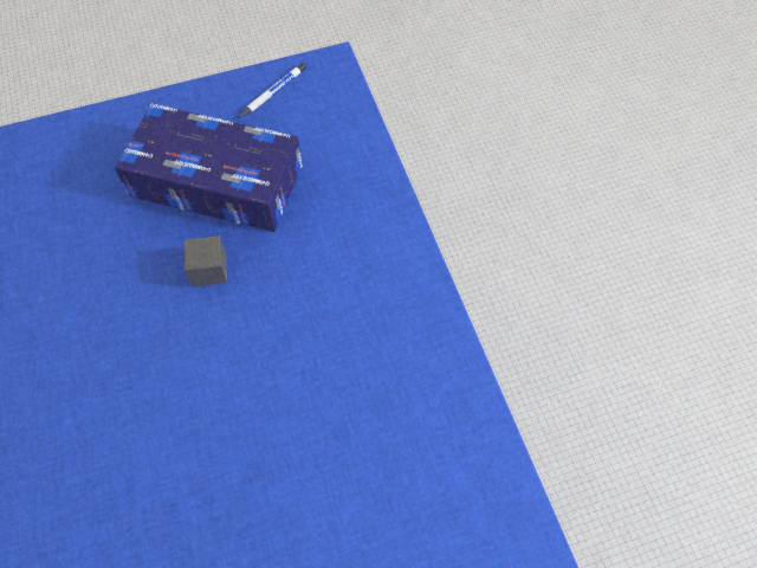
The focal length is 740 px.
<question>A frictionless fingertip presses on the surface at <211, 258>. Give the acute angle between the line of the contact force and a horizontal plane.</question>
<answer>About 90 degrees</answer>
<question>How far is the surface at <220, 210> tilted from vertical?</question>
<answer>About 0 degrees</answer>
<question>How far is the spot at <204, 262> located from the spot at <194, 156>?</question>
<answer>About 10 cm</answer>
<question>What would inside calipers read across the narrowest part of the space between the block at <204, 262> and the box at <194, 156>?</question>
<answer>About 3 cm</answer>
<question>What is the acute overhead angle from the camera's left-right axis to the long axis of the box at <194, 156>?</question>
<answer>About 16 degrees</answer>
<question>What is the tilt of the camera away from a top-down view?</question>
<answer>About 28 degrees</answer>
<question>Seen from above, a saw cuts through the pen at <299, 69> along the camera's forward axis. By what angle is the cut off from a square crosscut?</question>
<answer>About 49 degrees</answer>
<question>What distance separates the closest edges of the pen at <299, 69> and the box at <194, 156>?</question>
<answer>About 3 cm</answer>
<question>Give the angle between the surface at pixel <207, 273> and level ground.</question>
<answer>About 89 degrees</answer>
